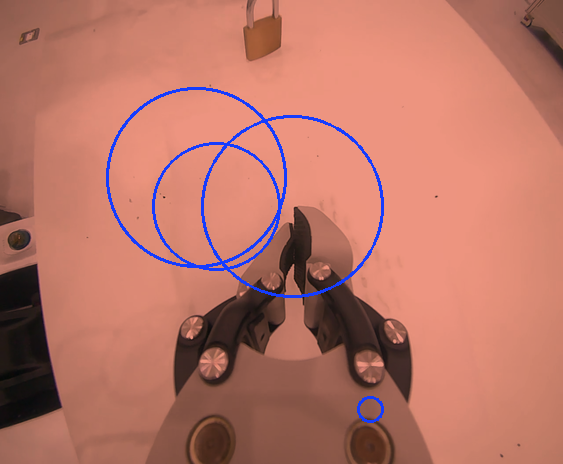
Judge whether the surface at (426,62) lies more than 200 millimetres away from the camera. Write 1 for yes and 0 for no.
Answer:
1
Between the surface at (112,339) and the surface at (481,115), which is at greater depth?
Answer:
The surface at (481,115).
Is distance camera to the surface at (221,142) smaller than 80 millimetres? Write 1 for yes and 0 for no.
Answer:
0
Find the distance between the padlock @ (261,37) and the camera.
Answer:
Roughly 218 millimetres.
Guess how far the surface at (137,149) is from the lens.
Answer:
Roughly 193 millimetres.
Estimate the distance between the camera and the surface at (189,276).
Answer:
Roughly 161 millimetres.
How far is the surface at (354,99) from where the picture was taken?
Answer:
Roughly 227 millimetres.
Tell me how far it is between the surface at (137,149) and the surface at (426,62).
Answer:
Roughly 356 millimetres.
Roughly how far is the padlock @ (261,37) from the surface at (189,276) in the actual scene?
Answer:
Roughly 252 millimetres.
